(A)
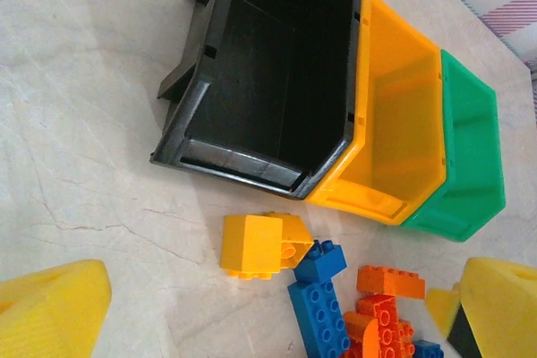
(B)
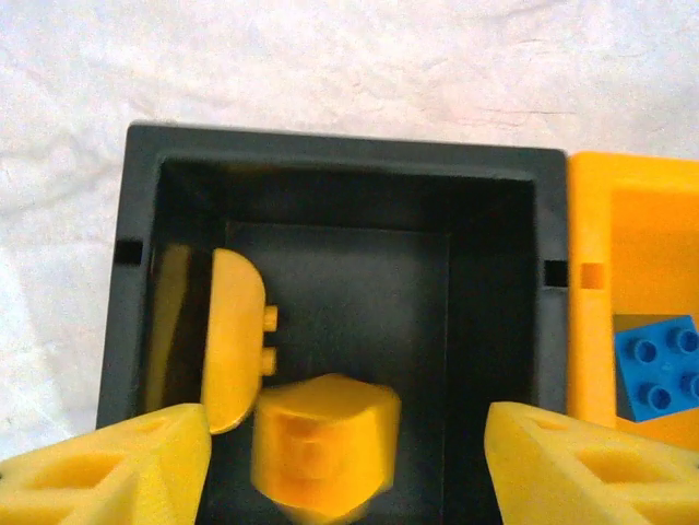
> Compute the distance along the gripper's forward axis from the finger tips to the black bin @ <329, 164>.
approx. 4.7 centimetres
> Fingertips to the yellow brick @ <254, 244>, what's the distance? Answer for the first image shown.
approx. 15.2 centimetres
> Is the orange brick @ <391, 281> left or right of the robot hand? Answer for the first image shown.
right
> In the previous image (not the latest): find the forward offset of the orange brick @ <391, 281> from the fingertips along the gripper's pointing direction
approx. 16.3 centimetres
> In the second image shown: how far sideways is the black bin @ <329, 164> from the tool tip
0.4 centimetres to the left
